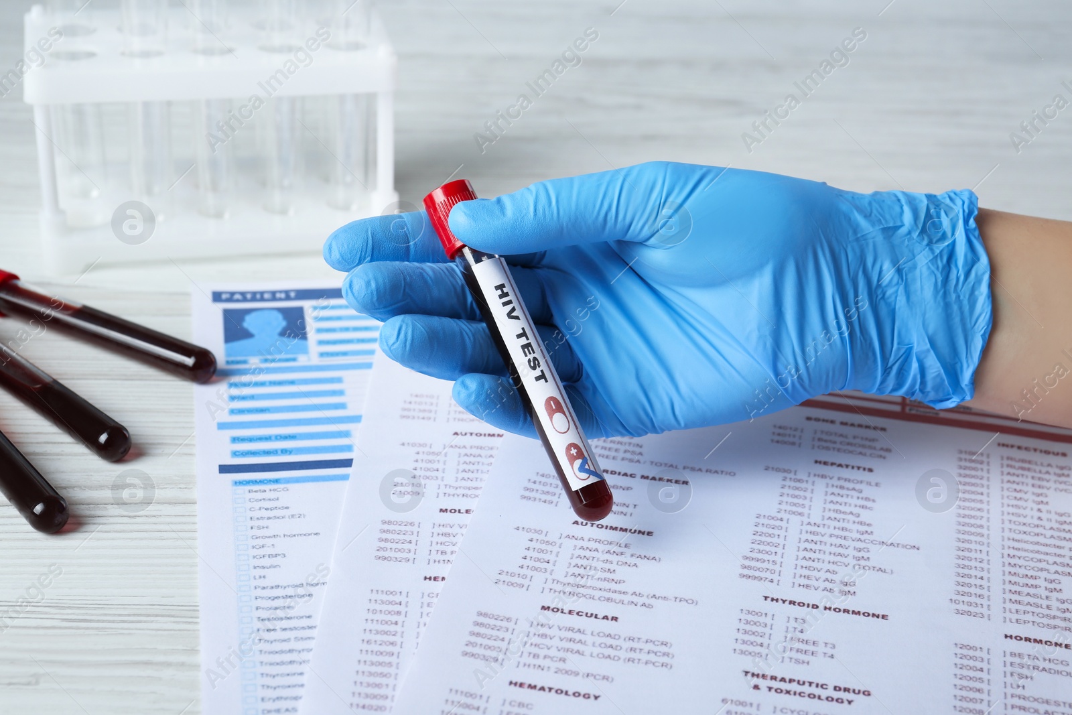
<question>Camera-wise, the red tube cap at (x=443, y=211) or point (x=185, y=45), which is closer?</question>
<answer>The red tube cap at (x=443, y=211).</answer>
<question>What's the z-distance of the blue latex glove from the camera (centimetres)?</question>
<answer>41.8 cm.</answer>
<question>How far apart, point to point, are the blue latex glove at (x=689, y=296) and the white label on tube at (x=537, y=374) (centimetres)?</question>
<answer>6.1 cm.</answer>
<question>distance from camera to the white label on tube (centimetres)?</question>
<answer>38.2 cm.</answer>
<question>Estimate the true distance between the red tube cap at (x=443, y=211) and point (x=185, y=45). (Unit: centimetres)</question>
<answer>12.7 cm.</answer>
<question>Give an estimate of the distance between point (x=848, y=310) and point (x=20, y=384). (Unit: centimetres)</question>
<answer>24.5 cm.</answer>
<question>Where along the depth axis is point (x=327, y=567), counting from the camera (centimetres)?</question>
<answer>38.1 cm.</answer>
